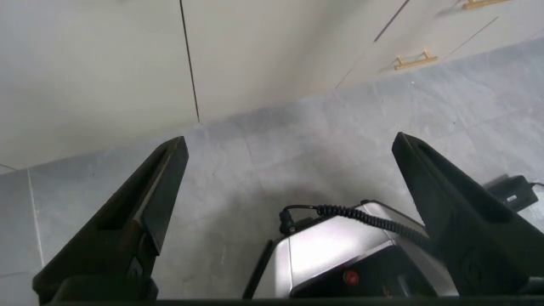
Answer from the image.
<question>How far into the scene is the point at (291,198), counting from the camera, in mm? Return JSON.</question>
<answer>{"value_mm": 799}</answer>
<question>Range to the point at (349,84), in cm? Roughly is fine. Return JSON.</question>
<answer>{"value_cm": 83}</answer>
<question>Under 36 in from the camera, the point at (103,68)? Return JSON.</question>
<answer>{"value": true}</answer>
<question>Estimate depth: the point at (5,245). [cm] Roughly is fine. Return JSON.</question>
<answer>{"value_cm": 62}</answer>
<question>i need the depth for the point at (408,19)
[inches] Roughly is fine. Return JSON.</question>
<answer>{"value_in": 23}</answer>
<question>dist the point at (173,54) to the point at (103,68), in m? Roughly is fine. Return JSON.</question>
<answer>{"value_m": 0.10}</answer>
